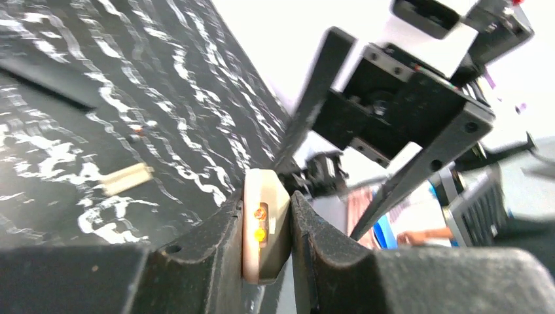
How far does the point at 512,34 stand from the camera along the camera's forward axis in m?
0.214

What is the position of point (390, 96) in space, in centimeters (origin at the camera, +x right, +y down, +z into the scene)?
(9.4, -5.1, 22.5)

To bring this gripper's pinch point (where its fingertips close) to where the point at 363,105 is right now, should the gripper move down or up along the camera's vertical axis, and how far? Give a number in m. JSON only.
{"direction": "up", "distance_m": 0.063}

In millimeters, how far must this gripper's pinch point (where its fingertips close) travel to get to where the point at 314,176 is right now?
415

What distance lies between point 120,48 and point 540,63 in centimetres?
83.2

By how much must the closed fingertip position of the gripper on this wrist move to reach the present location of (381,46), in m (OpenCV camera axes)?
(0.082, -0.101, 0.057)

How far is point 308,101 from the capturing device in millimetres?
214

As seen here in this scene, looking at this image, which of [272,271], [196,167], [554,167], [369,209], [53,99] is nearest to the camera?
[272,271]

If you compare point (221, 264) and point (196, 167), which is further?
point (196, 167)

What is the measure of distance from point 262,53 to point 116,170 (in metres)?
0.540

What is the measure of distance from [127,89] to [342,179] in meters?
0.389

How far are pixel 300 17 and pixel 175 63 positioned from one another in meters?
0.356

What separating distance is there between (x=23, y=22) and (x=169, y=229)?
0.277 metres

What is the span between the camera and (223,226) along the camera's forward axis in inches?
3.66

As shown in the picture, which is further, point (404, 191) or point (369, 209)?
point (369, 209)

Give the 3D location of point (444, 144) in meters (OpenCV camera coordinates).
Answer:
(0.117, -0.010, 0.191)

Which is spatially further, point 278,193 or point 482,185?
point 482,185

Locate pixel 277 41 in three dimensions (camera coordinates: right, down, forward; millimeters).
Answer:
(14, -303, 723)

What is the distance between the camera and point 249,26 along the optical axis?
0.718m

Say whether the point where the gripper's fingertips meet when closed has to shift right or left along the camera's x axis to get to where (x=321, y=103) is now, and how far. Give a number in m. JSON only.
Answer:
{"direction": "right", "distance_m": 0.040}

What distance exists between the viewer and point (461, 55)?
189 mm

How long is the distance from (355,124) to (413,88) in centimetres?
5.6

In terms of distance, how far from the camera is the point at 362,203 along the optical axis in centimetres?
93.4

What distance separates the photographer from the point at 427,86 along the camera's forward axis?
0.632 feet

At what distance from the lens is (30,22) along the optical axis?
0.986 ft

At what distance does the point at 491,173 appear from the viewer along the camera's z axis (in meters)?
0.720

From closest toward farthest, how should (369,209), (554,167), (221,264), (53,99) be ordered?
(221,264) < (369,209) < (53,99) < (554,167)
